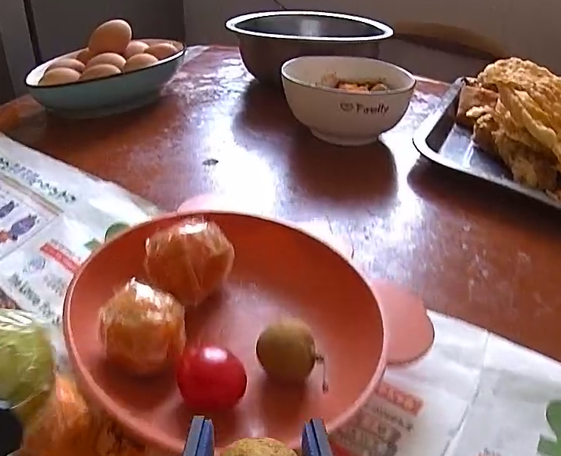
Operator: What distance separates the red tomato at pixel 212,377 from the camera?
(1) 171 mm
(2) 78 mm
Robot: (1) 171 mm
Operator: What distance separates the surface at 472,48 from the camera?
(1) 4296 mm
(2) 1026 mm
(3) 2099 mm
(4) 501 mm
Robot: (2) 1026 mm
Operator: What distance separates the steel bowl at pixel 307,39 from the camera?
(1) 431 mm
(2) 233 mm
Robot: (1) 431 mm
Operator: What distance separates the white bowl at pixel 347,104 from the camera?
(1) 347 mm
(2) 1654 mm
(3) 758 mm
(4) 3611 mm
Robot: (1) 347 mm
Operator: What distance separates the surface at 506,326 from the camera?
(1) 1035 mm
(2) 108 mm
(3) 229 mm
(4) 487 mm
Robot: (3) 229 mm
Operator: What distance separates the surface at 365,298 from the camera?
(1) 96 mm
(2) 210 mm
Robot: (2) 210 mm
